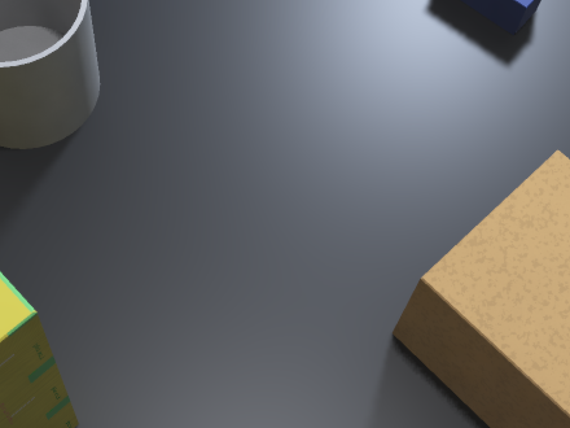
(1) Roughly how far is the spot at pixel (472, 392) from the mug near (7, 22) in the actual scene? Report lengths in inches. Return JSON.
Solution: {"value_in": 13.4}
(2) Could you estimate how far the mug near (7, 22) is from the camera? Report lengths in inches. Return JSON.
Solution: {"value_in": 24.3}
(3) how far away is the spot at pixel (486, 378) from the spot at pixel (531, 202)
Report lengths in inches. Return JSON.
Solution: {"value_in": 3.4}
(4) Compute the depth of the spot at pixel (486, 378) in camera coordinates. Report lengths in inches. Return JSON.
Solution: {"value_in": 20.0}
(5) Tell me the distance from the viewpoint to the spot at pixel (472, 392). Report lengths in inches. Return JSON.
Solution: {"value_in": 21.0}
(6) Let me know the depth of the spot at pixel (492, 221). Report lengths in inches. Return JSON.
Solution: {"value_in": 20.0}
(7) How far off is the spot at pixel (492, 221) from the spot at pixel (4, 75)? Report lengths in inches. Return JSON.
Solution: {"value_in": 10.0}
